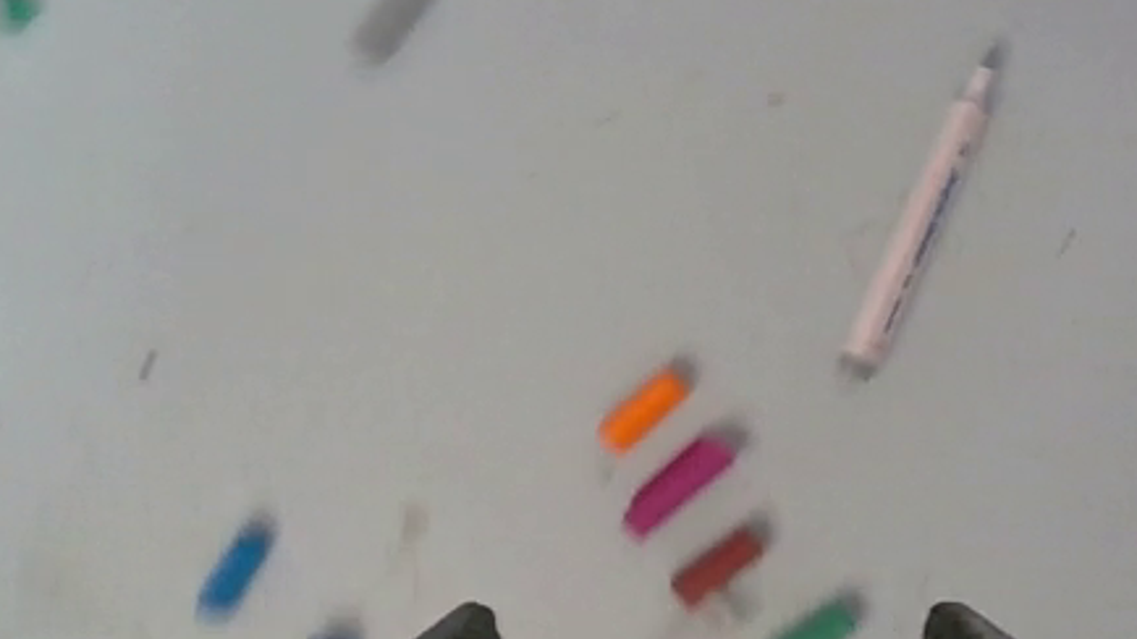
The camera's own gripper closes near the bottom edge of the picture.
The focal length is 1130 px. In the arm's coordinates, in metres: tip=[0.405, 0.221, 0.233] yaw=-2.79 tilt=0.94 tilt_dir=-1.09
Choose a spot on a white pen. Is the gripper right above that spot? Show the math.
White pen: pixel (915, 229)
Where the gripper would land: (832, 568)
Error right in the image ≈ 0.028 m
Error up in the image ≈ 0.107 m
Image right, in the arm's axes = (cos(yaw), sin(yaw)) = (cos(-2.79), sin(-2.79)) = (-0.939, -0.344)
Image up, in the arm's axes = (-sin(yaw), cos(yaw)) = (0.344, -0.939)
Move = error right · image right + error up · image up = 0.028 · (-0.939, -0.344) + 0.107 · (0.344, -0.939) = (0.011, -0.110) m
Target = tip + move = (0.405, 0.221) + (0.011, -0.110) = (0.416, 0.111) m
Distance to move = √(0.011² + (-0.110)²) = 0.111 m
Lined up (within 0.02 m)? 0.111 ≥ 0.02, so no
